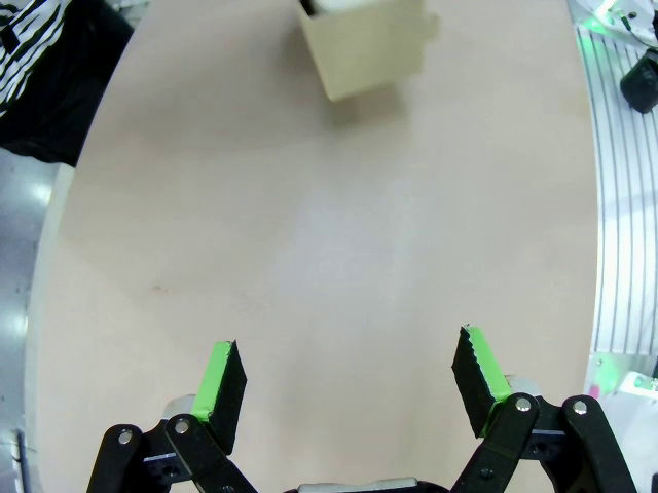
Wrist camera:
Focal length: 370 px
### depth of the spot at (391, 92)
Its depth is about 14.2 in.

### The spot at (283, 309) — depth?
13.2 in.

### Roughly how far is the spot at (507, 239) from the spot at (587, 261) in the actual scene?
That's roughly 3.7 in.

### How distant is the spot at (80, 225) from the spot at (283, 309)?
Approximately 10.7 in.

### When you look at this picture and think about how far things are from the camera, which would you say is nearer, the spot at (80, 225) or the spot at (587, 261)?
The spot at (587, 261) is closer.

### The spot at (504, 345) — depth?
The depth is 12.1 in.

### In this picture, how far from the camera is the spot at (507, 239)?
About 12.7 in from the camera.

